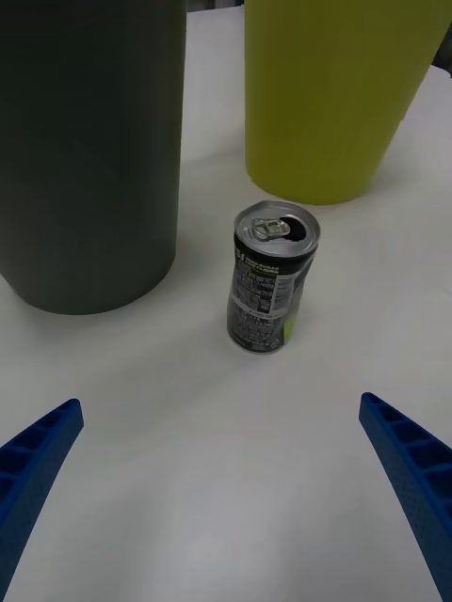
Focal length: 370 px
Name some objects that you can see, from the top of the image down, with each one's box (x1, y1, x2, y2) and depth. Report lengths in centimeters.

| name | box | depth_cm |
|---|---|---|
| yellow-green bin | [245, 0, 452, 204] | 31.1 |
| dark gray bin | [0, 0, 186, 314] | 17.6 |
| black soda can | [227, 201, 320, 354] | 21.7 |

